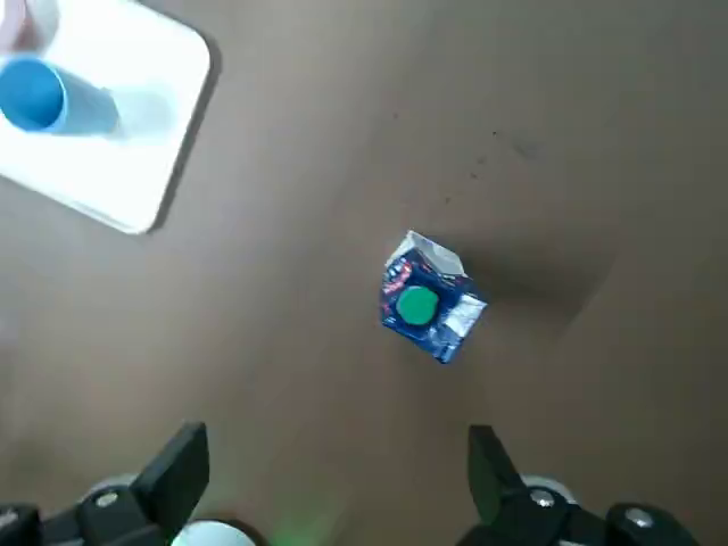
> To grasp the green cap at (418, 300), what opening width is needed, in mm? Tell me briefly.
The green cap at (418, 300): about 35 millimetres.
